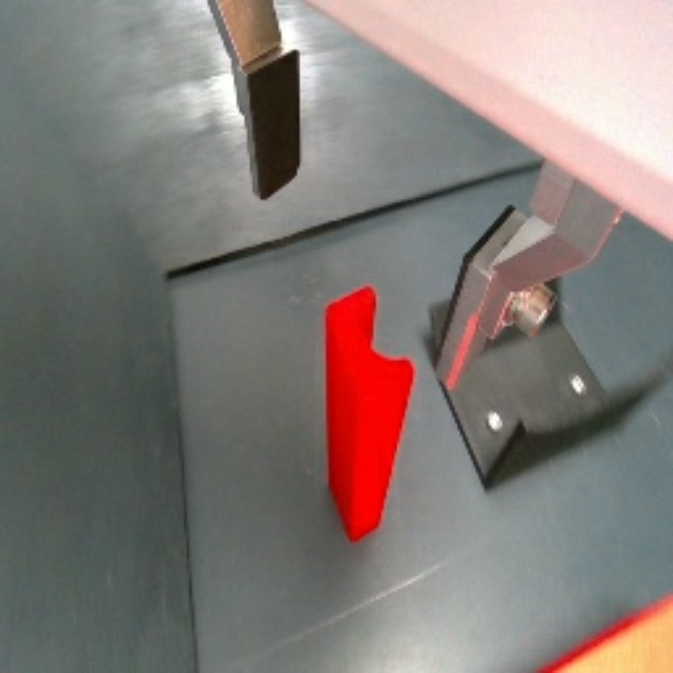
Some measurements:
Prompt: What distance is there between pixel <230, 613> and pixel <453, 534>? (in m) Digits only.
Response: 0.153

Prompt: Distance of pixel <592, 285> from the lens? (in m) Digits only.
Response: 0.382

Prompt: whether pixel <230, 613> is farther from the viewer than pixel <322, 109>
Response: no

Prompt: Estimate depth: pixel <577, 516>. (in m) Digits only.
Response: 0.287

